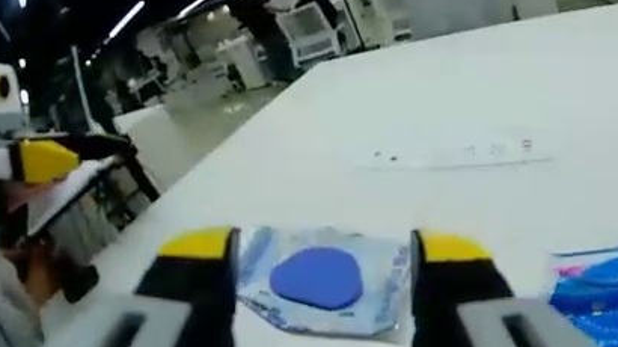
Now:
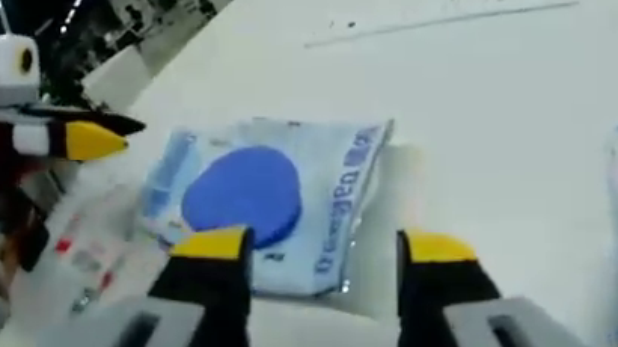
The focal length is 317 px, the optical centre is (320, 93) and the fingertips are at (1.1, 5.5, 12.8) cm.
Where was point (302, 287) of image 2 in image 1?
[366, 330]
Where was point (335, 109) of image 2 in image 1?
[382, 225]
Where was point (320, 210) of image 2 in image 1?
[377, 289]
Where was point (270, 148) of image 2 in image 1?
[340, 250]
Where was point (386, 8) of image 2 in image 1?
[419, 146]
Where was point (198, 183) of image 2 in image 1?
[282, 265]
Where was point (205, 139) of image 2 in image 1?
[286, 235]
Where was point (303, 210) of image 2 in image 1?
[364, 289]
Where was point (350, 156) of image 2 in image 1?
[396, 260]
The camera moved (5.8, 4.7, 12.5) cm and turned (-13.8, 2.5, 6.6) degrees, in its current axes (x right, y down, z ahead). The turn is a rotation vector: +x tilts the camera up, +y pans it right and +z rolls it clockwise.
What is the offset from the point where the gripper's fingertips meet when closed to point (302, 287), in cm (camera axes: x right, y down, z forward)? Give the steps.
Same point in image 1: (366, 330)
Lens distortion: too large to triangulate
Depth ≈ 13.3 cm
Right of the camera ≈ -0.9 cm
Down from the camera ≈ 9.4 cm
From the fingertips = (right, down, depth) - fingertips = (-0.9, 9.4, 13.3) - (1.1, 5.5, 12.8) = (-2.0, 3.9, 0.5) cm
If I closed now, would that point be between the fingertips? no
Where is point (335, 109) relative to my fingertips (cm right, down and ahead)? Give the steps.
Same point in image 1: (382, 225)
Lens distortion: too large to triangulate
Depth ≈ 24.7 cm
Right of the camera = (x - centre x) × depth / focal length = (335 - 320) × 24.7 / 317 = 1.2 cm
Down from the camera = (y - centre y) × depth / focal length = (109 - 93) × 24.7 / 317 = 1.2 cm
From the fingertips = (right, down, depth) - fingertips = (1.2, 1.2, 24.7) - (1.1, 5.5, 12.8) = (0.1, -4.3, 11.9) cm
If I closed now, would that point be between the fingertips? no
